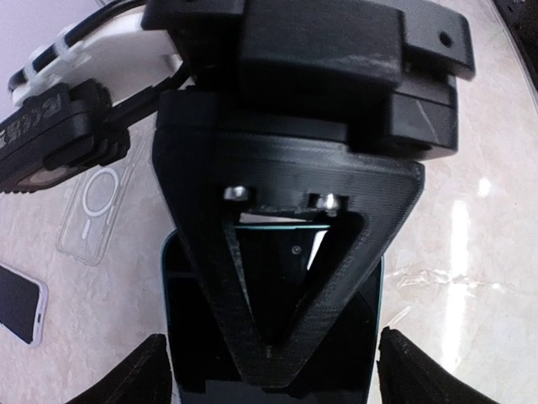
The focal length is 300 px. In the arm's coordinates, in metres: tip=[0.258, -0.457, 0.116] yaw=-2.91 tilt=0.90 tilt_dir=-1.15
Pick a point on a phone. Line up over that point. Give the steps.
Phone: pixel (23, 295)
Going straight down, the gripper lands at: (273, 349)
Offset right in the picture ≈ -0.310 m
Offset up in the picture ≈ 0.017 m
Picture right, in the arm's axes = (cos(yaw), sin(yaw)) = (cos(-2.91), sin(-2.91)) = (-0.973, -0.230)
Picture up, in the arm's axes = (-sin(yaw), cos(yaw)) = (0.230, -0.973)
Move = offset right * picture right + offset up * picture up = -0.310 * (-0.973, -0.230) + 0.017 * (0.230, -0.973) = (0.306, 0.055) m
Goal = tip + move = (0.258, -0.457) + (0.306, 0.055) = (0.564, -0.402) m
Distance to move = sqrt(0.306^2 + 0.055^2) = 0.311 m
Lined up already (within 0.02 m)? 0.311 >= 0.02, so no
